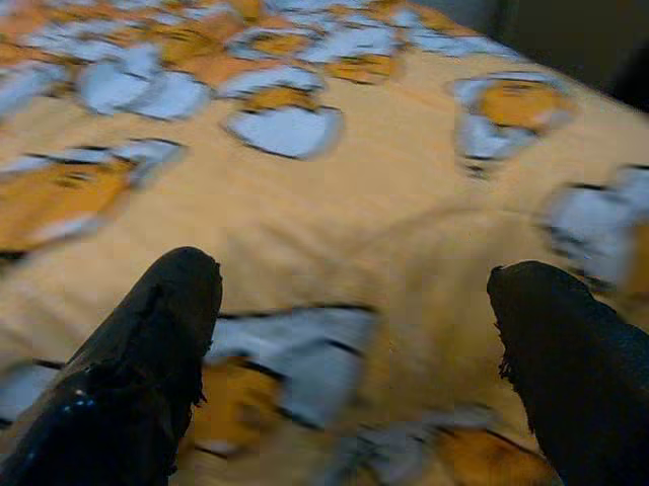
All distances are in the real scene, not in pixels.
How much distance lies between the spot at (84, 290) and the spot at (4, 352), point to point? 0.067 m
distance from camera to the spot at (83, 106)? 0.506 m
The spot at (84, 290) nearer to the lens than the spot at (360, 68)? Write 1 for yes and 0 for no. 1
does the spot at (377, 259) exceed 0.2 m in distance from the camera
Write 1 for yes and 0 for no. 1
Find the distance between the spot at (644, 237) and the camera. 0.407 m
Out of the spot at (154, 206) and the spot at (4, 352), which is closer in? the spot at (4, 352)
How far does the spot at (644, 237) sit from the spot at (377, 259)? 0.281 m
